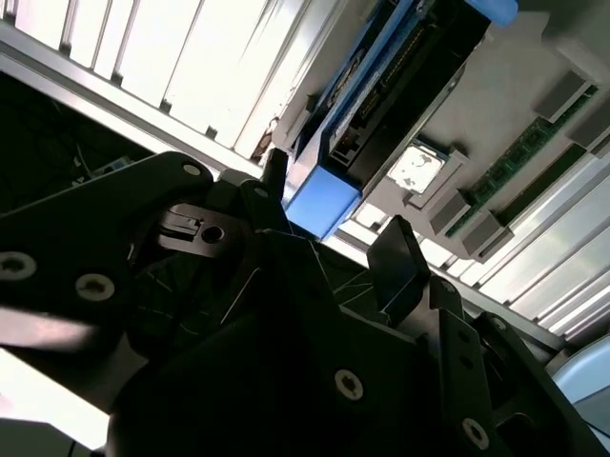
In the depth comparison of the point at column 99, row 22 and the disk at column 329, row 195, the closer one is the disk at column 329, row 195.
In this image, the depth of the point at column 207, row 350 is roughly 68 millimeters.
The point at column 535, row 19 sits 238 millimeters from the camera.
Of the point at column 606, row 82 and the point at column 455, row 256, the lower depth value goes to the point at column 606, row 82.
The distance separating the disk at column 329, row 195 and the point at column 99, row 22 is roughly 236 millimeters.
